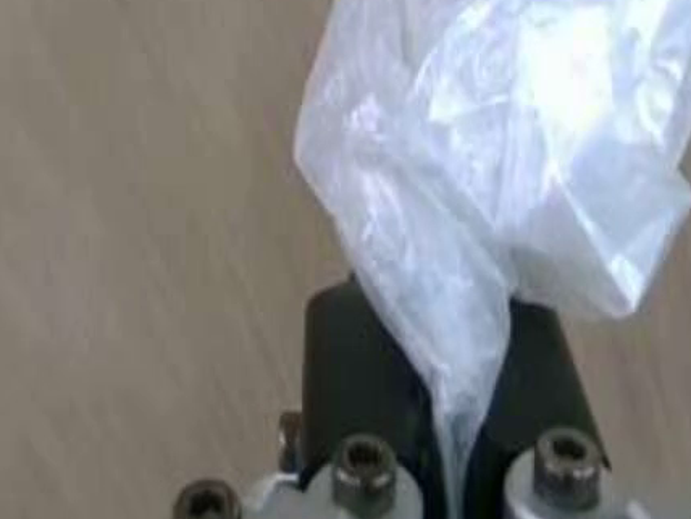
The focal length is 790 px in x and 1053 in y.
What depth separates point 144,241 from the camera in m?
0.22

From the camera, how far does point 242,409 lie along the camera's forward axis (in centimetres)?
20.3

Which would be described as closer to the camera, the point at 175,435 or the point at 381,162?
the point at 381,162

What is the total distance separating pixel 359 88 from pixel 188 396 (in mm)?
106

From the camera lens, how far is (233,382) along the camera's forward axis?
20.5 cm

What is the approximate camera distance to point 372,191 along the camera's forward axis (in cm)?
11.5

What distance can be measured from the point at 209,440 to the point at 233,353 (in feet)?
0.06

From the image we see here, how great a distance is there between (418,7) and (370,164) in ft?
0.06

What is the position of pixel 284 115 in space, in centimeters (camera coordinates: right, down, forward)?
(-1.7, -3.1, 22.5)

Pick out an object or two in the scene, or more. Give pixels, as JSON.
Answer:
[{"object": "crumpled clear plastic bag", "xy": [567, 47]}]

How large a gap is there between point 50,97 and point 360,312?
0.495 ft

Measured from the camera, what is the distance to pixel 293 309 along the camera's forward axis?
0.684 ft

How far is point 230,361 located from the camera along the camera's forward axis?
20.7cm

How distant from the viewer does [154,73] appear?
23.3cm

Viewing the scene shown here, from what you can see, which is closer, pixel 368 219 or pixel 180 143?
pixel 368 219

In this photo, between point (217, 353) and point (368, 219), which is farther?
point (217, 353)

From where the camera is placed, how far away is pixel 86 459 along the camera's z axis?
0.668ft

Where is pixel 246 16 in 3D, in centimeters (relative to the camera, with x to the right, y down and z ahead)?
(-3.0, -5.4, 23.5)
